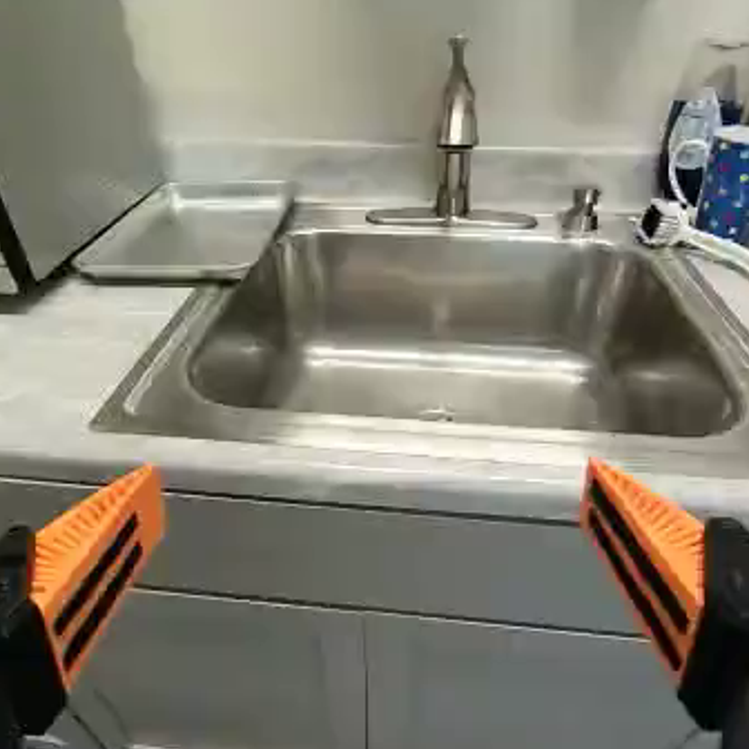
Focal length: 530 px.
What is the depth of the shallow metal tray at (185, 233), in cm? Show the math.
Actual size: about 24.3 cm
Edge pixels: (100, 236), (276, 231)
Apparent size = sqrt((276 - 100)^2 + (236 - 231)^2) = 176 px
Distance from the camera = focal length * actual size / apparent size = 530 * 24.3 / 176 = 73.2 cm
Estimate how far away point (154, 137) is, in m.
0.896
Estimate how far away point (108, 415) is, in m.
0.470
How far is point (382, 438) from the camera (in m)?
0.445
